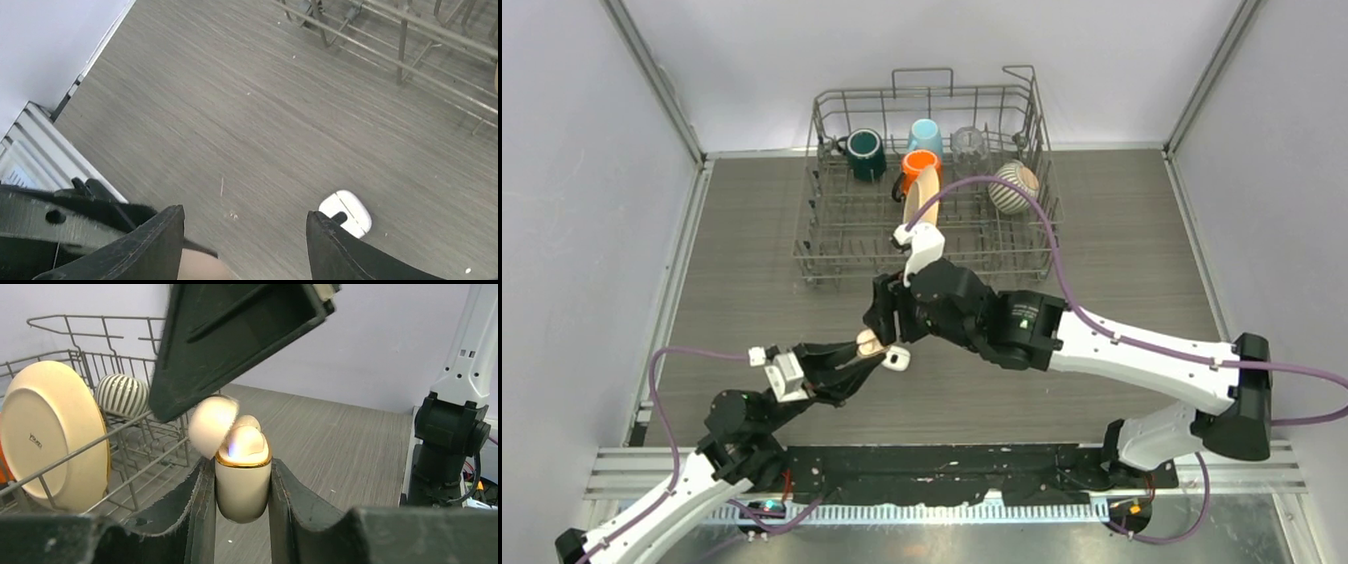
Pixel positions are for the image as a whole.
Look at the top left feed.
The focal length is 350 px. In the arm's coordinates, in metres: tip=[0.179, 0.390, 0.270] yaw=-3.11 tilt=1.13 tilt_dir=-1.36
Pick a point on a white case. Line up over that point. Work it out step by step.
White case: at (346, 212)
Where the gripper would land: (331, 242)
Gap right in the picture ~ 0.020 m
Gap up in the picture ~ 0.028 m
Picture right, in the arm's axes = (cos(yaw), sin(yaw)) = (cos(-3.11), sin(-3.11)) = (-1.000, -0.032)
Picture up, in the arm's axes = (-sin(yaw), cos(yaw)) = (0.032, -1.000)
Move = gap right * picture right + gap up * picture up = 0.020 * (-1.000, -0.032) + 0.028 * (0.032, -1.000) = (-0.019, -0.029) m
Target = tip + move = (0.179, 0.390) + (-0.019, -0.029) = (0.160, 0.361) m
Length of the move = sqrt((-0.019)**2 + (-0.029)**2) = 0.035 m
Already lined up (within 0.02 m)? 0.035 >= 0.02, so no
